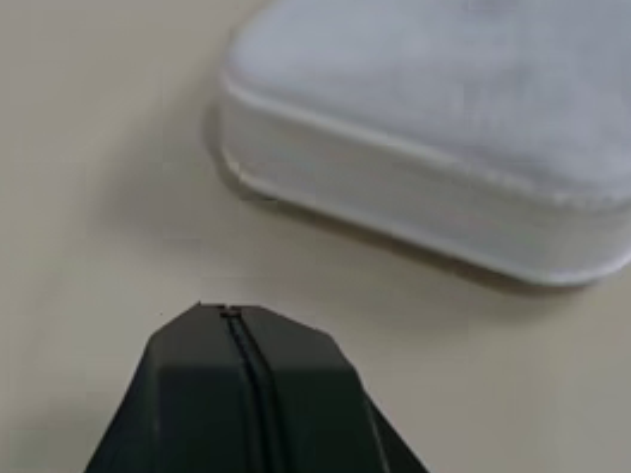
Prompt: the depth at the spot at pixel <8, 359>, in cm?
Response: Around 17.5 centimeters

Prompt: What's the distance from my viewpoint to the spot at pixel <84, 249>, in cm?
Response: Around 19.5 centimeters

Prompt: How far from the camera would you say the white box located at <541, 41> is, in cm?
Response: Around 18.6 centimeters

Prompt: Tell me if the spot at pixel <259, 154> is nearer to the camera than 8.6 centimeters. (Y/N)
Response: N

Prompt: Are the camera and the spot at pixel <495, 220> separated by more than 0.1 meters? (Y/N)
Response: Y

